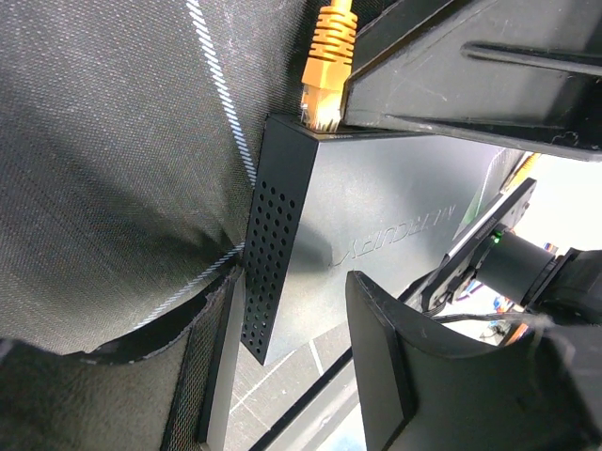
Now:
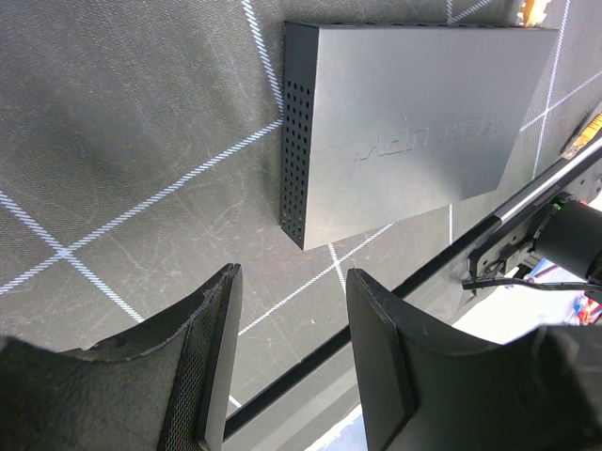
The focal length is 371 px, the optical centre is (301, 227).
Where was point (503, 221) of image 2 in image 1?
[451, 256]
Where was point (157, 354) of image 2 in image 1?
on the gripper
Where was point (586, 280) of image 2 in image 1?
[522, 309]
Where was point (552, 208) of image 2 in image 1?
[491, 240]
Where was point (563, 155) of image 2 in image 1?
[501, 191]
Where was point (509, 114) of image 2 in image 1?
[474, 183]
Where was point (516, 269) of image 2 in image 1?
[457, 290]
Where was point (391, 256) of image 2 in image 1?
hidden
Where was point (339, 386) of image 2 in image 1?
[304, 436]
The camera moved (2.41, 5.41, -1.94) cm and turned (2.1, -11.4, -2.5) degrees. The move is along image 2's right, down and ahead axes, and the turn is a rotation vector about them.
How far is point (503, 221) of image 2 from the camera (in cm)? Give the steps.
Same point in image 1: (451, 256)
Lens distortion: small
With the camera's turn undone = (451, 256) rotated by (-2.1, 11.4, 2.5) degrees = (545, 283)
Parallax in y = 283 - 221 = 62 px
Pixels from centre = 283 - 227 = 56 px
Depth = (focal length * move down - pixels from centre * move ahead) / parallax = (371 * 5.41 - 56 * (-1.94)) / 62 = (2007.11 - (-108.64)) / 62 = 2115.75 / 62 = 34.1 cm
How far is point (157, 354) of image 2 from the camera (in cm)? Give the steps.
Same point in image 1: it moves with the camera, so can't triangulate
Depth by eye: about 6.2 cm
